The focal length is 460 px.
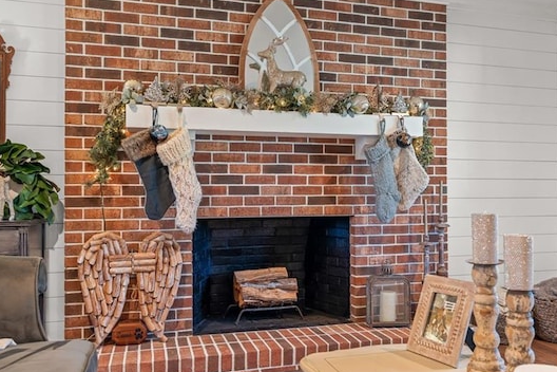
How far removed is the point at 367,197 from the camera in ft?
10.5

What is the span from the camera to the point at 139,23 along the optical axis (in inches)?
113

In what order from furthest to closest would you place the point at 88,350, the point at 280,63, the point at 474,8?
1. the point at 474,8
2. the point at 280,63
3. the point at 88,350

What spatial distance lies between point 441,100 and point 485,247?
234 centimetres

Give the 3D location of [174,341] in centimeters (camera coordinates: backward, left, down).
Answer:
(-273, 61, 92)

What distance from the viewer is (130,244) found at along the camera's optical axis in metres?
2.81

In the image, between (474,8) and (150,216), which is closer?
(150,216)

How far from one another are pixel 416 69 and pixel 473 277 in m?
2.32

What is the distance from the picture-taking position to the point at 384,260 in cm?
319

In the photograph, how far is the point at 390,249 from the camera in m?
3.21

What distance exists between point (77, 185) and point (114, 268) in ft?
1.84

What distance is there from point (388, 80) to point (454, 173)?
2.90ft

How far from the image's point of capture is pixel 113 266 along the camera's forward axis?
258cm

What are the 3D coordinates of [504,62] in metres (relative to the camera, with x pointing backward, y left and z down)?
(-3.62, -1.79, -0.97)

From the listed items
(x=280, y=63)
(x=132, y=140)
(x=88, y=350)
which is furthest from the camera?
(x=280, y=63)

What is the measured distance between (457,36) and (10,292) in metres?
3.33

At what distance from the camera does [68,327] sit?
8.97ft

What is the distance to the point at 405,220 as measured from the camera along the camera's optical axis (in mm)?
3249

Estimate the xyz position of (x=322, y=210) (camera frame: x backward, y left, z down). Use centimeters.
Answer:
(-313, -30, 17)

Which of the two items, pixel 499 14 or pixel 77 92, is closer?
pixel 77 92

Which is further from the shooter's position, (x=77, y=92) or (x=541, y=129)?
(x=541, y=129)

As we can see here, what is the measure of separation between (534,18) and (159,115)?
307 cm

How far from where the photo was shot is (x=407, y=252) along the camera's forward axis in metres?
3.25
